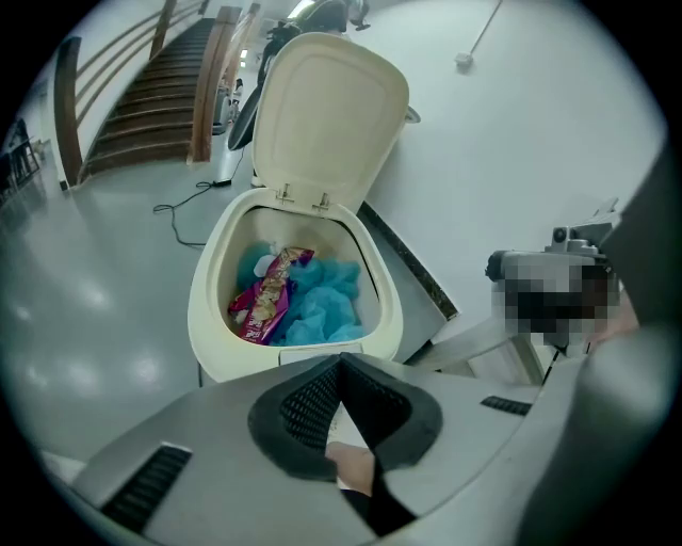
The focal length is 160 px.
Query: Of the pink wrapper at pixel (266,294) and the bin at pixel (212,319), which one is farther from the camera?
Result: pink wrapper
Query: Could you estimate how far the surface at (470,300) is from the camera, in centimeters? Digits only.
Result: 80.6
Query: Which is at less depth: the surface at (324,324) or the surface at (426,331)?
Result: surface at (324,324)
